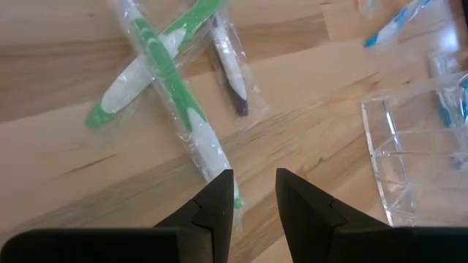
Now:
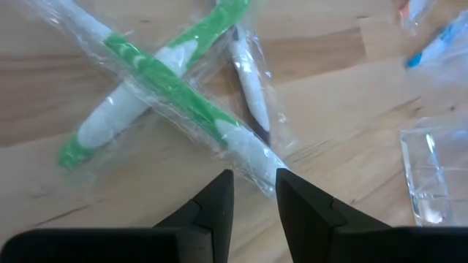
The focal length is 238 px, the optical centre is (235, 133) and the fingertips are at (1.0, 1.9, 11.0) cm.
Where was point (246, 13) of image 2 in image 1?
[223, 4]
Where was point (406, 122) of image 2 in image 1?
[366, 94]
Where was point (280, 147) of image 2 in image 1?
[256, 113]
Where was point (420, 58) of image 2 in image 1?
[377, 38]
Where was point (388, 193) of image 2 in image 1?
[351, 152]
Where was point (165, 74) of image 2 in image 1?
[164, 56]
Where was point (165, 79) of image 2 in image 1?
[163, 60]
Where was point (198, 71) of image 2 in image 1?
[187, 52]
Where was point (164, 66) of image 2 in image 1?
[164, 48]
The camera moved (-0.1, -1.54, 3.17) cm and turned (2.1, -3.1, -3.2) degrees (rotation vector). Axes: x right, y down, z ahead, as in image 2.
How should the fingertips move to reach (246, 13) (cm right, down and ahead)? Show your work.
Match in image 1: (223, 4)
Lens distortion: small
Corrected for the turn = (223, 4) rotated by (-2.1, 3.1, 3.2) degrees = (243, 15)
Disparity in x = 243 - 246 = -3 px, too small to triangulate
Estimated depth ~ 13.7 cm
Right of the camera = (x - centre x) * depth / focal length = (246 - 235) * 13.7 / 238 = 0.6 cm
Down from the camera = (y - centre y) * depth / focal length = (13 - 133) * 13.7 / 238 = -6.9 cm
From the fingertips = (right, down, depth) - fingertips = (0.6, -6.9, 13.7) - (1.0, 1.9, 11.0) = (-0.4, -8.8, 2.7) cm
Would the fingertips close on that exact spot? no
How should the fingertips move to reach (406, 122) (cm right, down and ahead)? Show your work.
Match in image 1: (366, 94)
Lens distortion: small
Corrected for the turn = (366, 94) rotated by (-2.1, 3.1, 3.2) degrees = (384, 110)
Disparity in x = 384 - 406 = -22 px
Pixels from centre = 384 - 235 = 149 px
Depth = (focal length * move right - pixels from centre * move ahead) / disparity = (238 * (-0.1) - 149 * 3.17) / (-22) = (-23.8 - 472.33) / (-22) = -496.13 / (-22) = 22.6 cm
Right of the camera ~ 16.5 cm
Down from the camera ~ -1.1 cm
From the fingertips = (right, down, depth) - fingertips = (16.5, -1.1, 22.6) - (1.0, 1.9, 11.0) = (15.5, -3.0, 11.6) cm
Would the fingertips close on that exact spot? no
